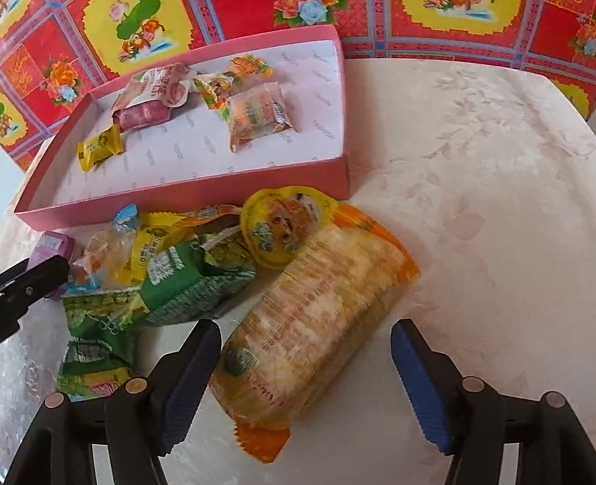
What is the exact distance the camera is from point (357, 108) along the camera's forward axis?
19.7 centimetres

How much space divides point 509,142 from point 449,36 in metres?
0.129

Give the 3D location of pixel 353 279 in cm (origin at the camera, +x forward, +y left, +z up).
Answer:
(11.1, -2.1, -1.4)

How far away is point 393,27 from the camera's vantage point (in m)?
0.207

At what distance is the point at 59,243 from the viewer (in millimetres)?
165

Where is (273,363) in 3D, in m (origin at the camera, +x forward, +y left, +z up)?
(0.100, 0.009, -0.042)

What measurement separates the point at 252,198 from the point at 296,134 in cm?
7.4

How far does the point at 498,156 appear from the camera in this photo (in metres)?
0.152

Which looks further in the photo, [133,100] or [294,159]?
[133,100]

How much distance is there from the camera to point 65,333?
15.1cm

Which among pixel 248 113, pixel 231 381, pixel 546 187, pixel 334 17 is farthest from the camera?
pixel 334 17

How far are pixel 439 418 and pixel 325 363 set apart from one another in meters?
0.047

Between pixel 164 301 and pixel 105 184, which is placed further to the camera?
pixel 105 184

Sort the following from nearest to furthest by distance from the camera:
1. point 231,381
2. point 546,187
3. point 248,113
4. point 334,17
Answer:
point 231,381, point 546,187, point 248,113, point 334,17

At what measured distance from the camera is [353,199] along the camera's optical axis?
0.158 meters

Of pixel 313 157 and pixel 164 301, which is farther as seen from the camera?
pixel 313 157

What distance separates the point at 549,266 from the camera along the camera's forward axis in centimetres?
11.5

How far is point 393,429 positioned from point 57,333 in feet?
0.679

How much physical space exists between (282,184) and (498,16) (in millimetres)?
250

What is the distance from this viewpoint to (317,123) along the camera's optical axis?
0.190 m

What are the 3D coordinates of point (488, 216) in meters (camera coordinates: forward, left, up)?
(0.136, -0.099, 0.014)

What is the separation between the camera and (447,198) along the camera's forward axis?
0.483 ft

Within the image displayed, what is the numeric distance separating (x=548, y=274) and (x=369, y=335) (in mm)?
98
